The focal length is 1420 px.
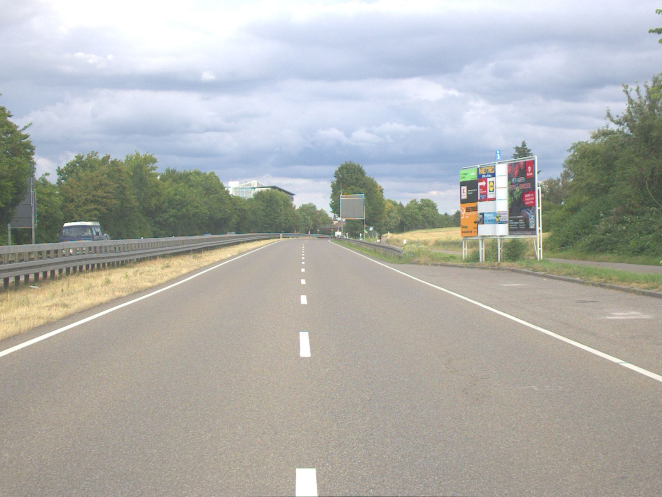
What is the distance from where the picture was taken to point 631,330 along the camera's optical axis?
67.6 ft

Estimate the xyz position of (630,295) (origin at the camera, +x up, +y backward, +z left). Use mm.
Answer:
(-993, -30390, -6438)

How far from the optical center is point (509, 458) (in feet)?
30.4

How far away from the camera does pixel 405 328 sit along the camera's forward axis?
21367 millimetres

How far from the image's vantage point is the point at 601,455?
9.48 meters

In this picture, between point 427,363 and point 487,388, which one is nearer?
point 487,388

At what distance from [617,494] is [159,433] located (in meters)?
3.88

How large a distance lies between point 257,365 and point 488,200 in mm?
41984

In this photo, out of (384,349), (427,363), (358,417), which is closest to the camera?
(358,417)

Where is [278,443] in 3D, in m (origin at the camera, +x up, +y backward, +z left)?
(-1.37, -10.06, 0.37)

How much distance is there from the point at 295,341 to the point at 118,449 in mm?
9396

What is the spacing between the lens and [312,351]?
17.5 m

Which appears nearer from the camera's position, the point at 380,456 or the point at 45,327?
the point at 380,456

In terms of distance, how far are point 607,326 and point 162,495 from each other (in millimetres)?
14660

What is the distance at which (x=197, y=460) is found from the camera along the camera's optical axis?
30.4 ft

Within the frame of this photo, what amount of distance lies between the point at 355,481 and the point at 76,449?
2.22 metres

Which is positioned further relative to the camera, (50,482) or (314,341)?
(314,341)

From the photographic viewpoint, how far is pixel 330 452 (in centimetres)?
962

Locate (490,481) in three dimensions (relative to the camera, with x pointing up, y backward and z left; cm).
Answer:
(-139, -850, -96)

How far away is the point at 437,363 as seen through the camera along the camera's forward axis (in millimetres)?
15849

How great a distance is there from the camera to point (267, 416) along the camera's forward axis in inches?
454

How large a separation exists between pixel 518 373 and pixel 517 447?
502 cm

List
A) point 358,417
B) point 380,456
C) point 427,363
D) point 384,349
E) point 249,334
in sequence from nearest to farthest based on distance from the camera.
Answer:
point 380,456 < point 358,417 < point 427,363 < point 384,349 < point 249,334
